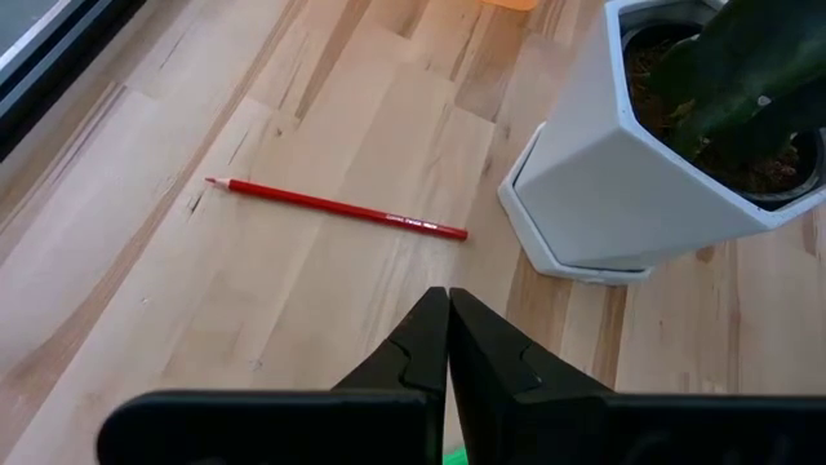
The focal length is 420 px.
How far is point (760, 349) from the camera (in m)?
0.317
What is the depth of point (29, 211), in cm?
23.5
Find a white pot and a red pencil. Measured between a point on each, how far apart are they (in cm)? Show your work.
White pot: pixel (612, 204), depth ≈ 21.4 cm
Red pencil: pixel (239, 186), depth ≈ 26.5 cm
Difference across the image ≈ 21.4 cm
Depth difference = 26.5 - 21.4 = 5.1 cm
Straight-line distance = sqrt(difference across the image^2 + depth difference^2) = sqrt(21.4^2 + 5.1^2) = 22.0 cm
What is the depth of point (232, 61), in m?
0.300
